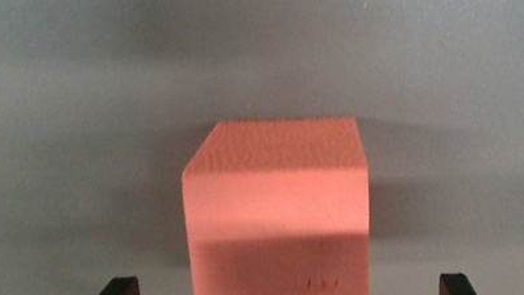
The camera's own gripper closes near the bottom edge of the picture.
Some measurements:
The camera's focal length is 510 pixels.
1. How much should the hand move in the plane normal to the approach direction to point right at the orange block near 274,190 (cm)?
Left: 1 cm; up: 3 cm.
